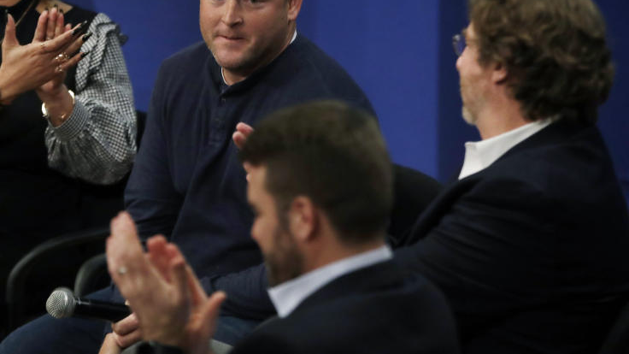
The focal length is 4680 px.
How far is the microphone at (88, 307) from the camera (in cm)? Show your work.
Opposite edges: (45, 303), (130, 309)
True size parallel to the image plane ≈ 12.8 cm
Size in pixels = √((130 − 45)² + (309 − 303)²) = 85 px
Distance = focal length × true size ÷ size in pixels = 4680 × 12.8 ÷ 85 = 704.8 cm
